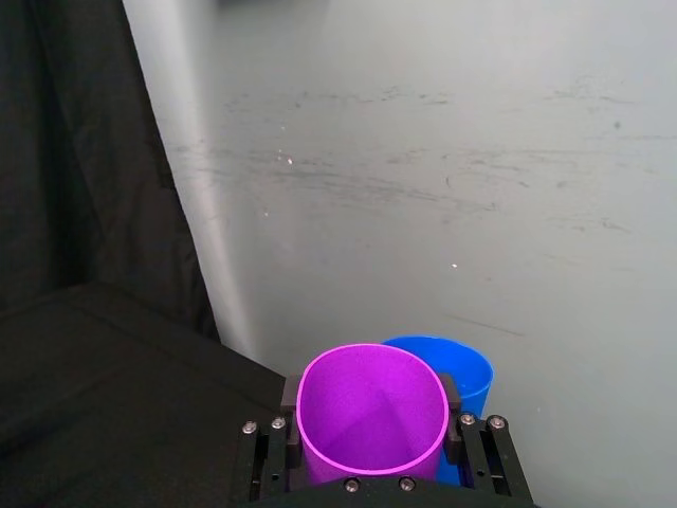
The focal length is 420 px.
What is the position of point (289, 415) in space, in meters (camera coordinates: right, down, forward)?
(-0.017, 0.057, 0.147)

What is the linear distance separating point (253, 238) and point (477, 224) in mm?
504

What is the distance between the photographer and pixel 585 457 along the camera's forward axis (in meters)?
0.616

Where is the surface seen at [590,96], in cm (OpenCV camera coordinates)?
(27.7, -17.3, 45.2)

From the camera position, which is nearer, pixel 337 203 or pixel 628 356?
pixel 628 356

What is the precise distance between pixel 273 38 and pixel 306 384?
2.210ft

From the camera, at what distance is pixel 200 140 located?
0.904m

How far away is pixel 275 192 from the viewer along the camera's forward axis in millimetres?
817

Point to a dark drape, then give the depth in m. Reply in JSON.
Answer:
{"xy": [63, 159], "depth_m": 0.733}

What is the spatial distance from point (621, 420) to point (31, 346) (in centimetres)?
82.9

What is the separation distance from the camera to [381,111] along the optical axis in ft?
2.013

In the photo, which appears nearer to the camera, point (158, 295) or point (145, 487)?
point (145, 487)

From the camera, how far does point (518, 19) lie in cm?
46.6

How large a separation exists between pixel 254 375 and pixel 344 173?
1.187 ft

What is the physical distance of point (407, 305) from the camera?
0.716 metres

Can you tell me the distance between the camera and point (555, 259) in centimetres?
53.7

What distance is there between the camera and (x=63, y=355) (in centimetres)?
56.3

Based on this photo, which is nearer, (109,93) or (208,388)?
(208,388)
